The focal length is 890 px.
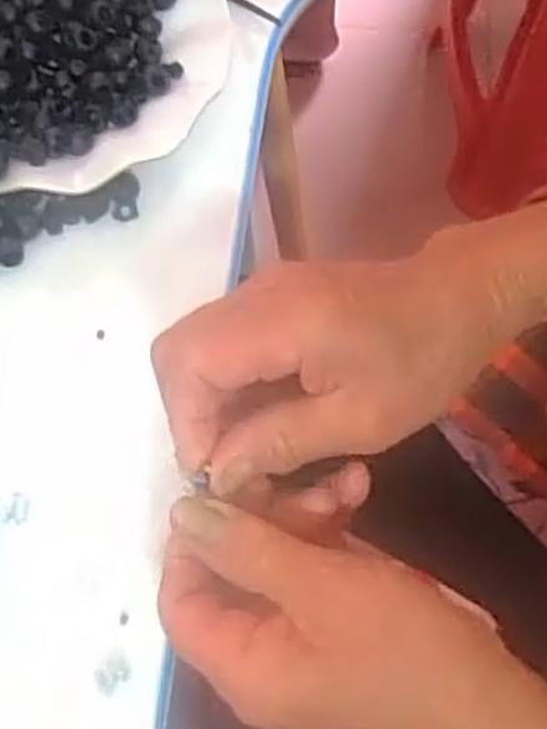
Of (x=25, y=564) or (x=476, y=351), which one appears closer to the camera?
(x=476, y=351)

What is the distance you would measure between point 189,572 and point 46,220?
0.625ft

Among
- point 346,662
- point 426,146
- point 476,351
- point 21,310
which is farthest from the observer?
point 426,146

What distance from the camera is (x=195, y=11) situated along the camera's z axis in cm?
46.1

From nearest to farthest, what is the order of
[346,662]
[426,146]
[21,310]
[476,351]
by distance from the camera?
1. [346,662]
2. [476,351]
3. [21,310]
4. [426,146]

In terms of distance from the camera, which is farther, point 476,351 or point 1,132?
point 1,132

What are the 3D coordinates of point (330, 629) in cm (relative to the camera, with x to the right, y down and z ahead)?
(1.7, 8.1, 29.6)

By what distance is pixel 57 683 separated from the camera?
0.354 metres

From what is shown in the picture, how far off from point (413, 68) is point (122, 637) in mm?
1058

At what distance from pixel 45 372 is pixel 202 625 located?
0.467 ft

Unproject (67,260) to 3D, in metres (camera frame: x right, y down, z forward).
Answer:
(-0.099, -0.050, 0.422)

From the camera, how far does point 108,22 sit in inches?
17.76

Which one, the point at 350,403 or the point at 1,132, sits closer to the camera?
the point at 350,403

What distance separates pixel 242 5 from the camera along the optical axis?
0.476 meters

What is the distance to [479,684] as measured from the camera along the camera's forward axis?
0.961ft

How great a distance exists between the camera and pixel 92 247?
1.396 feet

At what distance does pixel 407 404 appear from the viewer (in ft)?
1.041

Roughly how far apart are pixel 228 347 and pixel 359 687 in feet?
0.363

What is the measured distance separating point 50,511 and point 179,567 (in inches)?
2.88

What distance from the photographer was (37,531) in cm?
37.5

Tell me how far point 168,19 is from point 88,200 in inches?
4.55

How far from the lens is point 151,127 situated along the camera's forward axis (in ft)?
1.435

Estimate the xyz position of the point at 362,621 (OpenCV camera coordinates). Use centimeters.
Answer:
(2.6, 7.8, 29.4)
